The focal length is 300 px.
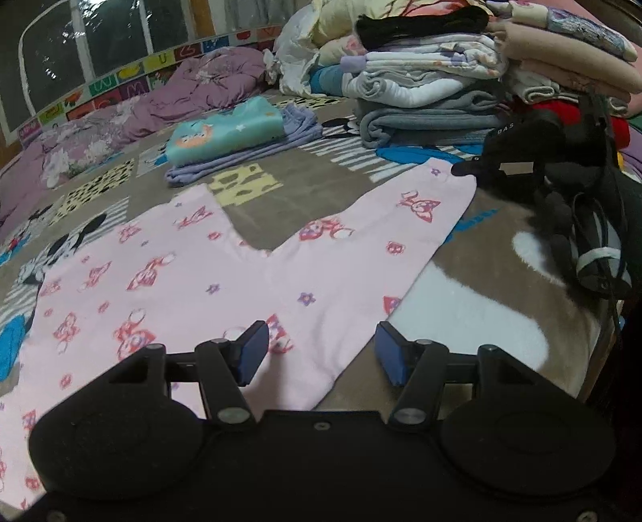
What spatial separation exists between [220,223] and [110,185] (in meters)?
0.516

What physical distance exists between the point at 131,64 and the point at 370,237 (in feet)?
5.635

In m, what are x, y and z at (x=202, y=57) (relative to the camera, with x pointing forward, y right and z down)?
(1.227, -0.634, -1.056)

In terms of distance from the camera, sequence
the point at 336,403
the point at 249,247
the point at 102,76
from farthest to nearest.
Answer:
the point at 102,76 → the point at 249,247 → the point at 336,403

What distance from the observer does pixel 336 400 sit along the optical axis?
0.148 m

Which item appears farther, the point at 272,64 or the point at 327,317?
the point at 272,64

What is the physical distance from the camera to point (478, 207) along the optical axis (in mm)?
262

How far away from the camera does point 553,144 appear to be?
0.193m

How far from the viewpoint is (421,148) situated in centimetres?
40.4

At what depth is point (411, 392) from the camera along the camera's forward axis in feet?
0.226

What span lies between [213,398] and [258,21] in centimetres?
194.7

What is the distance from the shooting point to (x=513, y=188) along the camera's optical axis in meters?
0.269

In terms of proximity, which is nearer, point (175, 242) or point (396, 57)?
point (175, 242)

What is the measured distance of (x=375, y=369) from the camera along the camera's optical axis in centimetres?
16.0

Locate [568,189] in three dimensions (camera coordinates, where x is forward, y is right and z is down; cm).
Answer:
(16.6, 18.7, -5.2)

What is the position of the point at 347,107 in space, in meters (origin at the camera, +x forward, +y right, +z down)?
(0.684, 0.062, -0.378)

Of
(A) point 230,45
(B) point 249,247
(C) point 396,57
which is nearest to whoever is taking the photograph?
(B) point 249,247

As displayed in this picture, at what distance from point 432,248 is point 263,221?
0.168 meters

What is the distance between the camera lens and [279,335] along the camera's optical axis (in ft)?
0.607

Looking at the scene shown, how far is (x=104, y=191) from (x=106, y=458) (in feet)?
2.361

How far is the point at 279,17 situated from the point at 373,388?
77.55 inches

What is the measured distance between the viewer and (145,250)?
287mm
